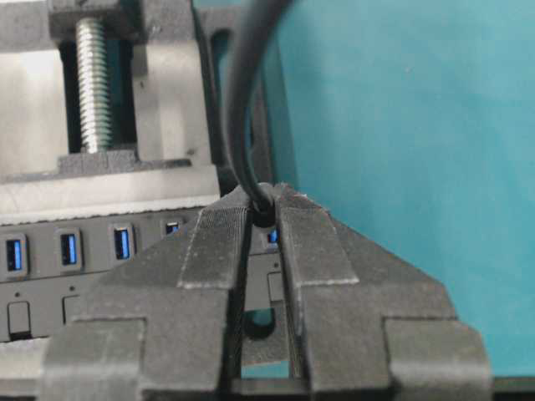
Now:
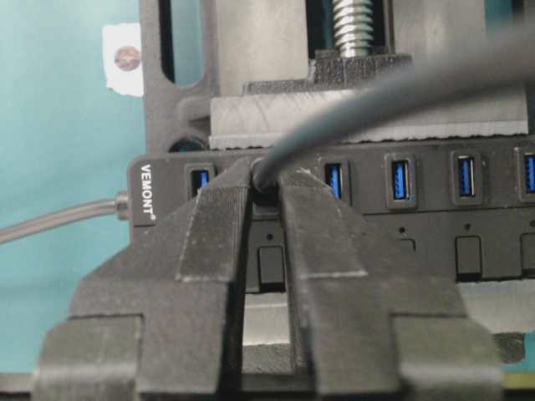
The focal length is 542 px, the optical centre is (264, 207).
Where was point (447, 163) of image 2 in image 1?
[159, 229]
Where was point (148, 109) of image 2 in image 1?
out of view
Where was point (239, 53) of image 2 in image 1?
[12, 152]
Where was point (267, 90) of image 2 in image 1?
[19, 180]
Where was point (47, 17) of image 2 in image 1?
out of view
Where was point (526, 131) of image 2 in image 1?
[219, 202]
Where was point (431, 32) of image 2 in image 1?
[166, 132]
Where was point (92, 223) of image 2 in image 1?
out of view
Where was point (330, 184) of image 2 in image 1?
[68, 250]
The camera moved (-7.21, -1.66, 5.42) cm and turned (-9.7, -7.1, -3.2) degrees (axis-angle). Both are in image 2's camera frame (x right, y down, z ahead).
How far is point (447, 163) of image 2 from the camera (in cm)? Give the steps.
In image 1: (159, 229)
Lens distortion: small
Without the rotation = (159, 229) rotated by (9.7, 7.1, 3.2) degrees = (228, 133)
Shift in x = 228 - 447 = -219 px
Pixels from centre = 228 - 264 = -36 px
Depth = (focal length * move right - pixels from centre * move ahead) / shift = (542 * (-7.21) - (-36) * 5.42) / (-219) = (-3907.82 - (-195.12)) / (-219) = -3712.7 / (-219) = 17.0 cm
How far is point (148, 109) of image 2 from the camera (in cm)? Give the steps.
In image 1: out of view, so can't triangulate
Depth ≈ 21.7 cm
